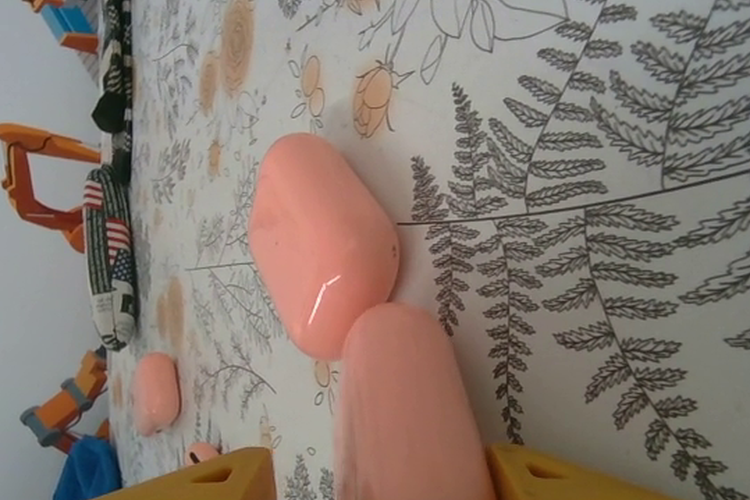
| fingers-to-floral cloth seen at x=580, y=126 vertical offset, gripper frame (m) | 0.054 up |
| jaw tips to the pink charging case seen at x=324, y=244 forward along the gripper's axis (m) | 0.044 |
| required lateral move for the pink charging case seen at x=324, y=244 | left |
| the floral cloth left/right of gripper | right |
| vertical error from the gripper's centerline to the pink charging case seen at x=324, y=244, wrist view (m) | 0.024 up |
| the floral cloth range from camera (m) | 0.089 |
